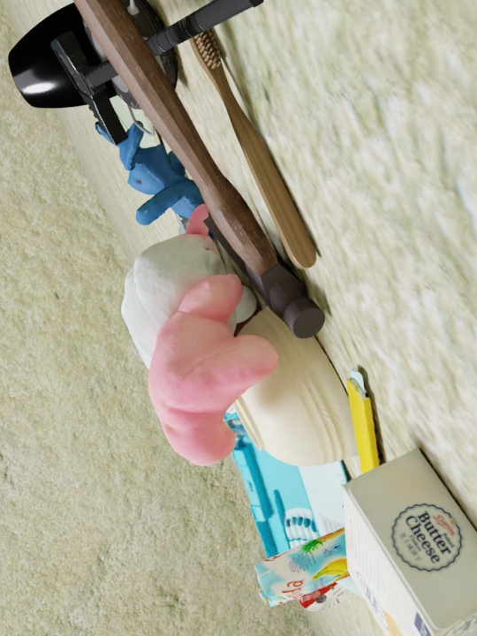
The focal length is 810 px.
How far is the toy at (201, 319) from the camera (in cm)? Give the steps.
Edge pixels: (148, 247), (228, 455)
Real size ≈ 18.1 cm
Size in the image = √((228 - 148)² + (455 - 247)²) = 223 px
Distance from the camera = focal length × real size / size in the image = 810 × 18.1 / 223 = 65.7 cm
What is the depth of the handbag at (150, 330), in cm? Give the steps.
Edge pixels: (123, 318), (239, 318)
Real size ≈ 11.5 cm
Size in the image = 239 - 123 = 116 px
Distance from the camera = focal length × real size / size in the image = 810 × 11.5 / 116 = 80.3 cm
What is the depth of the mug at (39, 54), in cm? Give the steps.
Edge pixels: (41, 20), (81, 106)
Real size ≈ 8.5 cm
Size in the image = √((81 - 41)² + (106 - 20)²) = 95 px
Distance from the camera = focal length × real size / size in the image = 810 × 8.5 / 95 = 72.5 cm
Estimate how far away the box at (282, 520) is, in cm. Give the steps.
Edge pixels: (233, 410), (273, 605)
Real size ≈ 21.4 cm
Size in the image = √((273 - 233)² + (605 - 410)²) = 199 px
Distance from the camera = focal length × real size / size in the image = 810 × 21.4 / 199 = 87.1 cm
